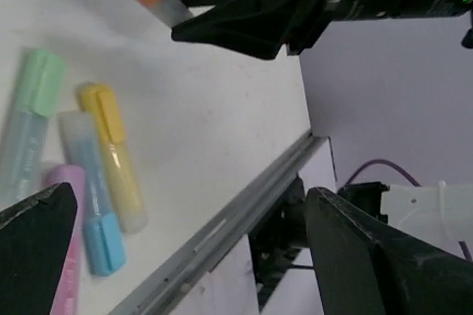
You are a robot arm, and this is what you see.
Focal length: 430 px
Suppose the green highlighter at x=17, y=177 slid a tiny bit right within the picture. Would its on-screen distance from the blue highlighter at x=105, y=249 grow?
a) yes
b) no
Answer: b)
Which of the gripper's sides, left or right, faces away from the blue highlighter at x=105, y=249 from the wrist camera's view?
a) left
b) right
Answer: b)
